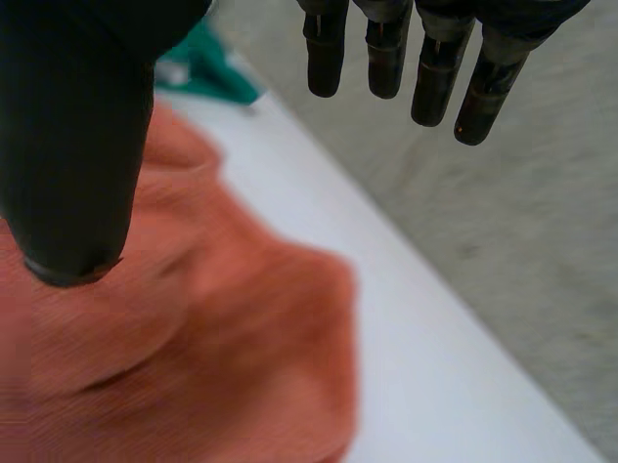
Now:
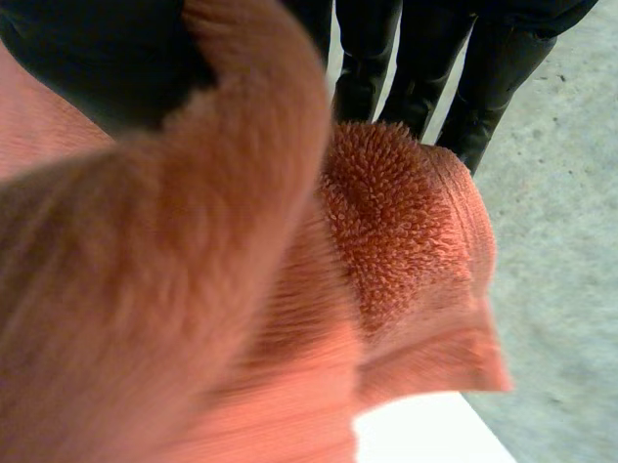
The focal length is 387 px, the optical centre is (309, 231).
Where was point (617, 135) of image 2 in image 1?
out of view
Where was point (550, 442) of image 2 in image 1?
[577, 374]
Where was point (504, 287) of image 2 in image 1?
[533, 229]
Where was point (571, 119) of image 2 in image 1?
[606, 55]
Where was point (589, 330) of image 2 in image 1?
out of view
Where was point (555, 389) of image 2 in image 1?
[584, 324]
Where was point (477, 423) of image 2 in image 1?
[507, 359]
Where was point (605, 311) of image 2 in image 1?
out of view
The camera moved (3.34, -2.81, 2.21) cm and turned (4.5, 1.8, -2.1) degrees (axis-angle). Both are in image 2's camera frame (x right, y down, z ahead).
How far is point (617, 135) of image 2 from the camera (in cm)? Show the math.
In image 1: out of view, so can't triangulate
Depth by eye ≈ 50.4 cm
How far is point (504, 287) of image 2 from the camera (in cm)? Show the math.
In image 1: (533, 229)
Lens distortion: small
Corrected for the turn = (533, 229) rotated by (-4.5, -1.8, 2.1) degrees = (517, 267)
Disparity in y = 267 - 287 = -20 px
Pixels from centre = 267 - 231 = 36 px
Depth = (focal length × move down - pixels from centre × move ahead) / disparity = (387 × (-2.81) - 36 × 2.21) / (-20) = (-1087.47 - 79.56) / (-20) = -1167.03 / (-20) = 58.4 cm
